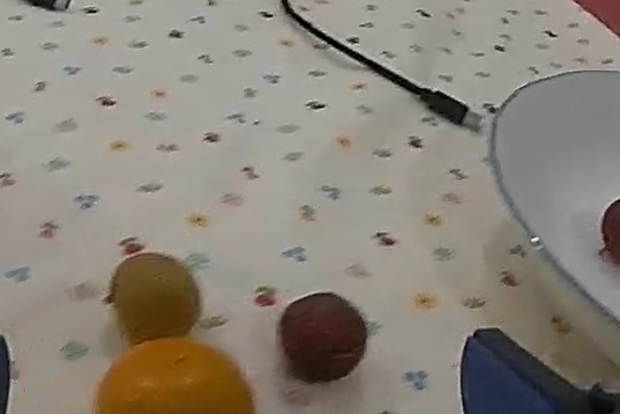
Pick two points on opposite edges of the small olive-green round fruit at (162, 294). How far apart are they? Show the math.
Real span ≈ 2.4 cm
Edges: (109, 302), (198, 289)
Span in the image = √((198 − 109)² + (302 − 289)²) = 90 px
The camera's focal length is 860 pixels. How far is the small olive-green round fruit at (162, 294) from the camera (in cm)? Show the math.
Depth = focal length × real span / span in the image = 860 × 2.4 / 90 = 22.9 cm
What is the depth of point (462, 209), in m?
0.312
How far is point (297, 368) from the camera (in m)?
0.229
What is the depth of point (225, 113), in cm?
34.4
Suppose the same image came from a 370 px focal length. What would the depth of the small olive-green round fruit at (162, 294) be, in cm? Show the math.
Depth = focal length × real span / span in the image = 370 × 2.4 / 90 = 9.9 cm
